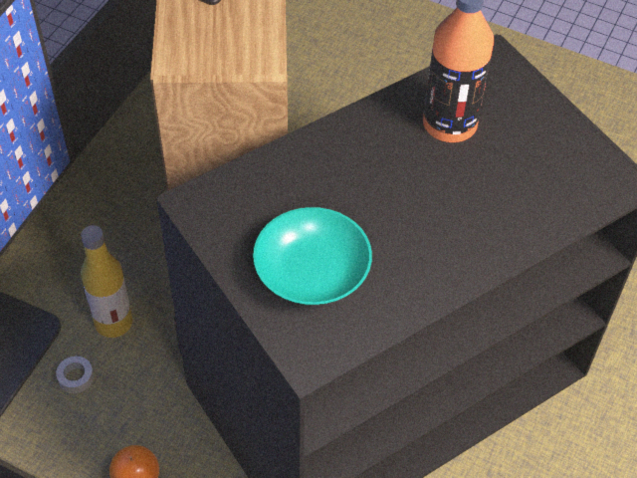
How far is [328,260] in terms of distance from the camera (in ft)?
4.24

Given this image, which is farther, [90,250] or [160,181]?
[160,181]

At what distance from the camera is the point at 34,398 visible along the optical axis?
1.70 m

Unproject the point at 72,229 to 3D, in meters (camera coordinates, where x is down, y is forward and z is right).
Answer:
(-0.016, 1.881, -0.409)

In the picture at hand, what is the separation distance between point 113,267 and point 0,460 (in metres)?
0.33

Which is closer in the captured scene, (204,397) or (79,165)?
(204,397)

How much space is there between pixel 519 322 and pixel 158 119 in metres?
0.52

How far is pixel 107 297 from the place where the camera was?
1.67 metres

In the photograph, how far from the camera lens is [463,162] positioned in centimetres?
138.7

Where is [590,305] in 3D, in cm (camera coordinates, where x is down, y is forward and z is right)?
(9.5, 161.9, 38.9)

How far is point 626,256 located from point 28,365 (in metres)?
0.89

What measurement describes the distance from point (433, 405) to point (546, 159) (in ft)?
1.21

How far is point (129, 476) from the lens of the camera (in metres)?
1.56

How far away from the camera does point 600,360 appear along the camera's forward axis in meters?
1.75

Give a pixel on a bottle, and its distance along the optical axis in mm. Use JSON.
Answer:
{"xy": [105, 286], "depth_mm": 1648}

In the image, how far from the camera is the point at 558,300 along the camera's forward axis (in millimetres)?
1450

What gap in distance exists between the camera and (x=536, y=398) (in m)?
1.70

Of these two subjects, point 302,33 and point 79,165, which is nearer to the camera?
point 79,165
